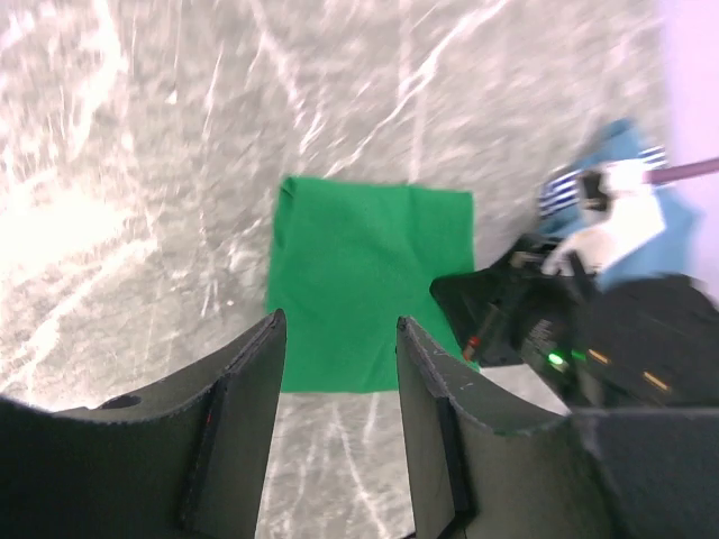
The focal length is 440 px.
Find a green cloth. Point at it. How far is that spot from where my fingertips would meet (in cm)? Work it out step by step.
Where the fingertips would meet: at (340, 324), depth ≈ 14.9 cm
Green cloth: at (361, 252), depth ≈ 37.9 cm
Ahead = object depth - fingertip depth = 37.9 - 14.9 = 23.0 cm
Right of the fingertips ≈ 0.9 cm
Down from the fingertips ≈ -3.5 cm
Total distance = √(ahead² + right² + down²) = √(23.0² + 0.9² + (-3.5)²) = 23.3 cm
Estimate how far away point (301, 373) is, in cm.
36.4
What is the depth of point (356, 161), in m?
0.384
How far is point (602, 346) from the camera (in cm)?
18.8
